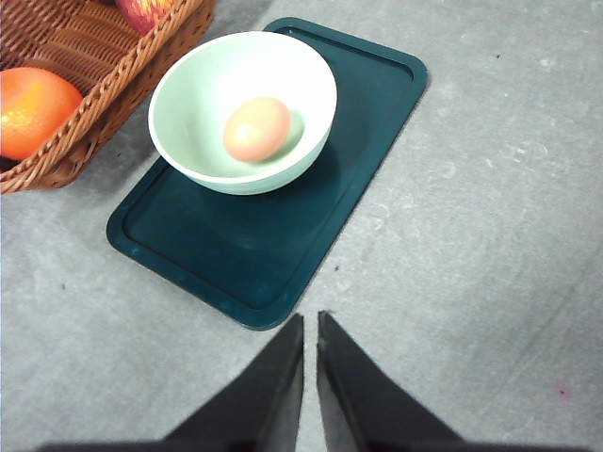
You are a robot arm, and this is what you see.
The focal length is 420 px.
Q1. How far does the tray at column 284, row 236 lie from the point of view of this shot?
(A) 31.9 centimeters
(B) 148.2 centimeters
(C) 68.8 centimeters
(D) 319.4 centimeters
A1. A

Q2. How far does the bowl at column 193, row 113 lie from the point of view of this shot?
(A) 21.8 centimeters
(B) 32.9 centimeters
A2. B

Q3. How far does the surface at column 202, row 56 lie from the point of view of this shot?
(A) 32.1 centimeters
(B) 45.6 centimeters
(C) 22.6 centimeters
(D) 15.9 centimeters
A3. A

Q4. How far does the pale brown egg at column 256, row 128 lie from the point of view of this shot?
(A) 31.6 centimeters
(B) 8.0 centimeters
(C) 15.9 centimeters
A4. A

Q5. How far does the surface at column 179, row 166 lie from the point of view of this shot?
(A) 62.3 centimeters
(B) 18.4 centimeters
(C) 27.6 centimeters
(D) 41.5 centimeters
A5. C

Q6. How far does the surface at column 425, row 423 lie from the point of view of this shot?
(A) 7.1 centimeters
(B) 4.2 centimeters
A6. A

